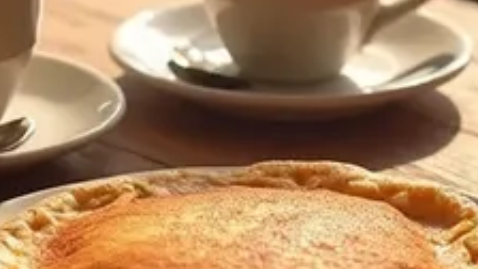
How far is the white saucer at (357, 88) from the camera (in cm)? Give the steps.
Edge pixels: (110, 50), (468, 63)
True size ≈ 15.1 cm
Size in pixels = √((468 − 110)² + (63 − 50)²) = 358 px
Focal length ≈ 3460 px
Distance = focal length × true size ÷ size in pixels = 3460 × 15.1 ÷ 358 = 145.9 cm
